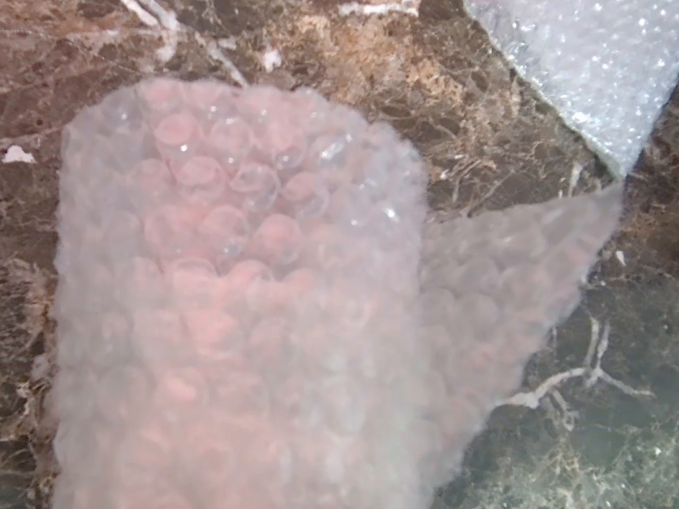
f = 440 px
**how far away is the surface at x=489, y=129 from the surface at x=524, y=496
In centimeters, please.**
~15.9 cm

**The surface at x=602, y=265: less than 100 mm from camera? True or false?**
false

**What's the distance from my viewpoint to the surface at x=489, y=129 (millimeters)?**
~241 mm

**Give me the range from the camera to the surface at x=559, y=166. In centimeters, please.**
~26.3 cm

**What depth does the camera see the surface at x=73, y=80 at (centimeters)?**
~13.7 cm

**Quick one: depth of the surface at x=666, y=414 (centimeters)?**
~28.5 cm

